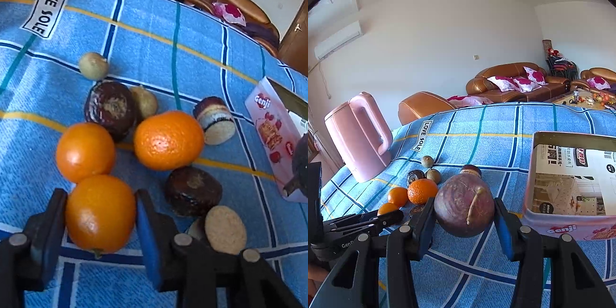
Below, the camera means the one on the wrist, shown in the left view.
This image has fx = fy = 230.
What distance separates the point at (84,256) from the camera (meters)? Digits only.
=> 0.108
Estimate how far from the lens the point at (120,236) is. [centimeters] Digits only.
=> 9.9
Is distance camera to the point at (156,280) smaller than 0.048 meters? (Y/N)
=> N
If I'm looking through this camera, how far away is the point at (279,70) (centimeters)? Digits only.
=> 33.7
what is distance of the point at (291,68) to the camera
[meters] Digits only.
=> 0.368
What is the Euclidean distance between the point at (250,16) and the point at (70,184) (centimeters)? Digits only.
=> 389.0
